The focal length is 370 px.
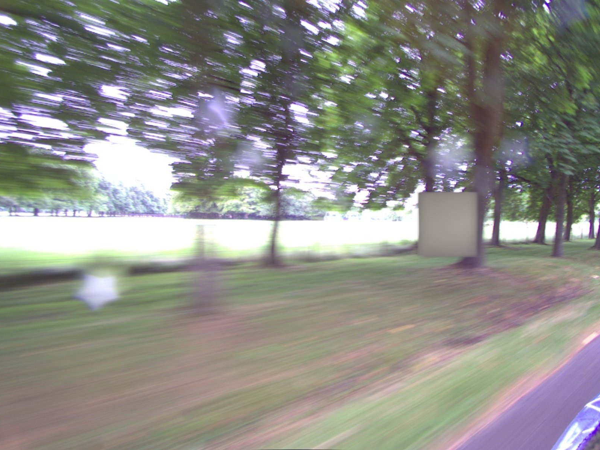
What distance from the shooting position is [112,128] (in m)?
9.27

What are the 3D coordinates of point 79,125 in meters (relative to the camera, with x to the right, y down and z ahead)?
(-6.05, -2.64, 10.18)

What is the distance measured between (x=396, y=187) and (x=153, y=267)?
15427 millimetres

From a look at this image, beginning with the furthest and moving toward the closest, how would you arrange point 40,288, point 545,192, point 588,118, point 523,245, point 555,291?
point 545,192
point 523,245
point 588,118
point 555,291
point 40,288

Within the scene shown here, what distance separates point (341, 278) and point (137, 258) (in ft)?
18.6

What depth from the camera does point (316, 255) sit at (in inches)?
580

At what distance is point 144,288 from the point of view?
335 inches

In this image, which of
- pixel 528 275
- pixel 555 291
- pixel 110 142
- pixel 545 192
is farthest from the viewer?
pixel 545 192

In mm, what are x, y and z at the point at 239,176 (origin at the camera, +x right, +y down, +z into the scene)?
(-2444, -1875, 14978)

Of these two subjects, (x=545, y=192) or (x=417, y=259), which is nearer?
(x=417, y=259)

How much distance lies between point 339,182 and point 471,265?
231 inches

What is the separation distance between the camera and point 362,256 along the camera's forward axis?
54.4ft

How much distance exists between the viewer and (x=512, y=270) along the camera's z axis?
12.2 meters

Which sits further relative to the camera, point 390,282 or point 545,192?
point 545,192

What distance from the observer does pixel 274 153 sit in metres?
13.1

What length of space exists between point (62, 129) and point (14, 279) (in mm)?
4153

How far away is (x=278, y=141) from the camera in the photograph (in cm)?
1252

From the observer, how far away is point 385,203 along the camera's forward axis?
22.0 meters

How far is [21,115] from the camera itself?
7881 mm

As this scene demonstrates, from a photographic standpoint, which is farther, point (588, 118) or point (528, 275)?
point (588, 118)

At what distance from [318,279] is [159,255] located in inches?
187

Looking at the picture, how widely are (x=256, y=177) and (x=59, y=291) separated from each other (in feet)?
25.9

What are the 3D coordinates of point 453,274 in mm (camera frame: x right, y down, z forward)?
(4549, 1404, 11074)
